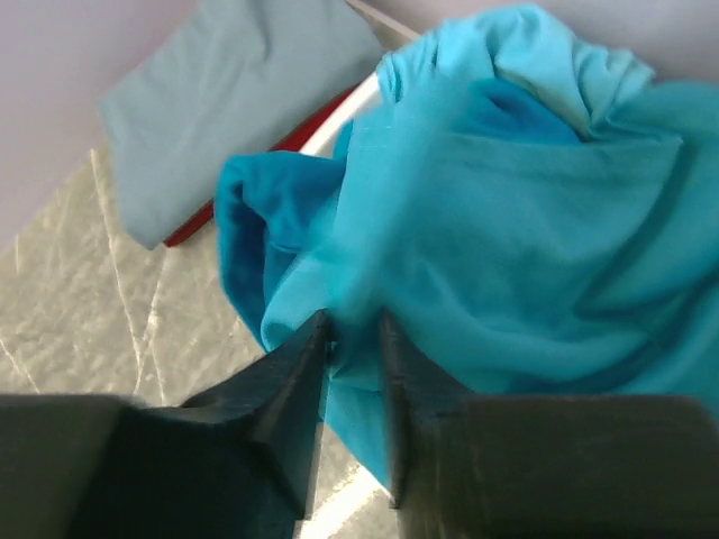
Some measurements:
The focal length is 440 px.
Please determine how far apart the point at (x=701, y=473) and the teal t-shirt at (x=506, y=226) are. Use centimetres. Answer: 15.4
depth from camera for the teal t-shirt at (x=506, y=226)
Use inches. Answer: 7.0
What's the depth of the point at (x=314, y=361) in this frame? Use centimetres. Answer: 11.4
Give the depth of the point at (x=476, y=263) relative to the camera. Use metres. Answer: 0.172
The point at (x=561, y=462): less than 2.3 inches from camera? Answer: yes
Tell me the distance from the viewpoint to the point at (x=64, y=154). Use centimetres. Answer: 53.9
